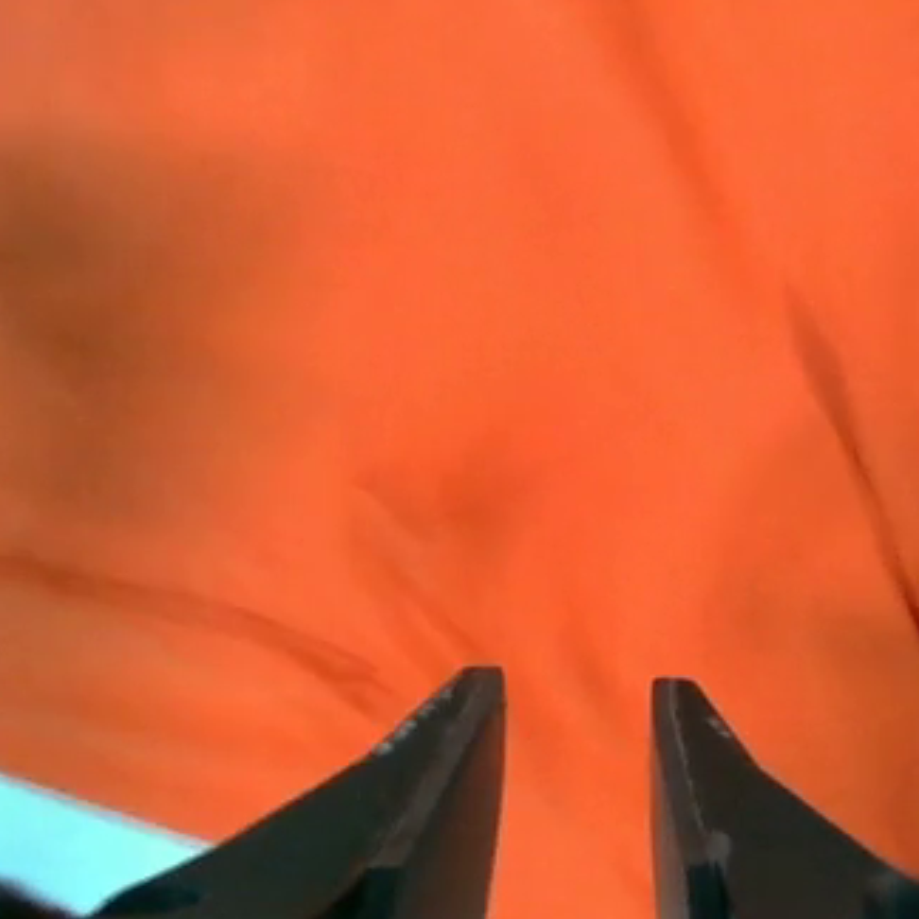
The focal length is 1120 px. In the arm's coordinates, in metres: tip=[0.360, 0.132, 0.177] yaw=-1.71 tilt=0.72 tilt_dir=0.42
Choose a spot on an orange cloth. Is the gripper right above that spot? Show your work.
Orange cloth: at (599, 290)
Where the gripper would land: (862, 483)
Gap right in the image ≈ -0.076 m
Gap up in the image ≈ 0.047 m
Image right, in the arm's axes = (cos(yaw), sin(yaw)) = (cos(-1.71), sin(-1.71)) = (-0.139, -0.990)
Image up, in the arm's axes = (-sin(yaw), cos(yaw)) = (0.990, -0.139)
Move = gap right × image right + gap up × image up = -0.076 × (-0.139, -0.990) + 0.047 × (0.990, -0.139) = (0.057, 0.069) m
Target = tip + move = (0.360, 0.132) + (0.057, 0.069) = (0.417, 0.201) m
Length of the move = √(0.057² + 0.069²) = 0.089 m
Lined up (within 0.02 m)? 0.089 ≥ 0.02, so no
